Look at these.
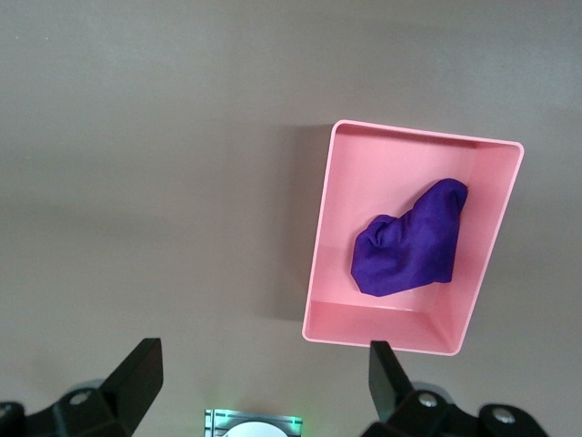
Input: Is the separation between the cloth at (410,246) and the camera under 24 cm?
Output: no
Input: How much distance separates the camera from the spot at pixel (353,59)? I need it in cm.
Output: Roughly 49.2 cm from the viewpoint.
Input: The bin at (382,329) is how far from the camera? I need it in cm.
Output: 56.7 cm.
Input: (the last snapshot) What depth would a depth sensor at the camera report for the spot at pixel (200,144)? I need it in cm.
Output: Close to 53.2 cm.
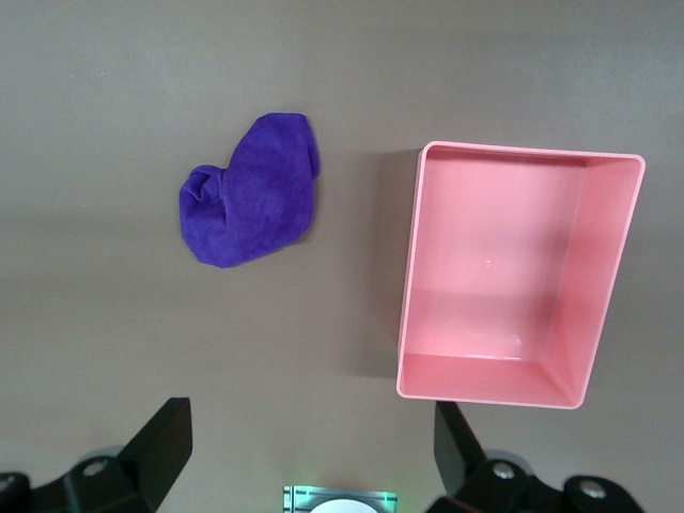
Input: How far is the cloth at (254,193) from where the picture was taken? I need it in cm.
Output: The camera is 54.2 cm from the cloth at (254,193).
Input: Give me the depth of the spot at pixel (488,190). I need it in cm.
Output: Maybe 55.1 cm.
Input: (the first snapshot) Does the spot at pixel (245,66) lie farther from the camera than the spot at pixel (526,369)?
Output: no
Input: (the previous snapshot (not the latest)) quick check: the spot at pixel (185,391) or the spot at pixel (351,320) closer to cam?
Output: It's the spot at pixel (351,320).
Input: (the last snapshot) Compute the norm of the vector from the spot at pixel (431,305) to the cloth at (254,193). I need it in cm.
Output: Straight line: 29.4 cm.
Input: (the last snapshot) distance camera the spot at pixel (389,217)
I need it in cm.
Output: That's 57.0 cm.
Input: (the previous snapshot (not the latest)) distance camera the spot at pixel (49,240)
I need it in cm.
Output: It's 59.1 cm away.
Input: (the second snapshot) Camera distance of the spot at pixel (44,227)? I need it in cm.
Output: 59.4 cm, roughly.
